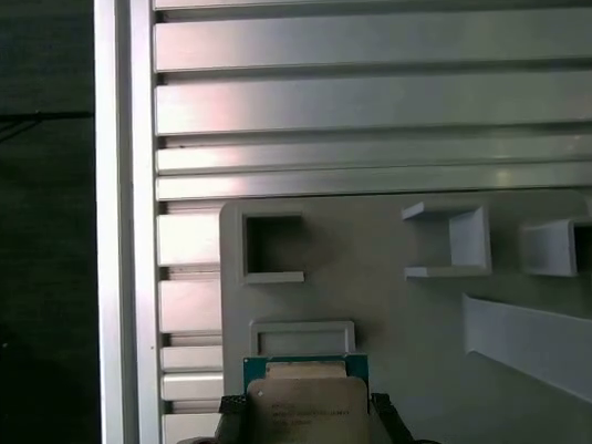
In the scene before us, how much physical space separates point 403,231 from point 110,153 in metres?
0.18

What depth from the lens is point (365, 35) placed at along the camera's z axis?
0.907 feet

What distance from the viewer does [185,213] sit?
26.8 centimetres

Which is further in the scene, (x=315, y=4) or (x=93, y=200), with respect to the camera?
(x=93, y=200)

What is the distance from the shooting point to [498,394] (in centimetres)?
25.3

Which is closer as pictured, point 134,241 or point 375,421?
point 375,421

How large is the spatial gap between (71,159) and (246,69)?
1.01 meters

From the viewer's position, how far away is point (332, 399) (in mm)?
151

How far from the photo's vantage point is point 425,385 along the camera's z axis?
25.2 centimetres

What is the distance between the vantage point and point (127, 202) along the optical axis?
0.872 feet

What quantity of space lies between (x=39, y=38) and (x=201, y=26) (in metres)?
1.14

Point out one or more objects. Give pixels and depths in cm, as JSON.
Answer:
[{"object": "grey fixture", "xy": [373, 293], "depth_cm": 25.6}, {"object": "cpu", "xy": [305, 436], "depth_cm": 14.9}]

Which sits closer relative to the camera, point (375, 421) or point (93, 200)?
point (375, 421)

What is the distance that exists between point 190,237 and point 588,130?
25.2 cm

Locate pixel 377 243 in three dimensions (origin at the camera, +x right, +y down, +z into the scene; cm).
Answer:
(4.8, 1.2, 25.9)

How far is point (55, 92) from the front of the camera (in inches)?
44.86

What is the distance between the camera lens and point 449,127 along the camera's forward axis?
0.897 feet

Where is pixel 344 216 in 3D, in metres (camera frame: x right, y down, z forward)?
(0.028, -0.003, 0.261)
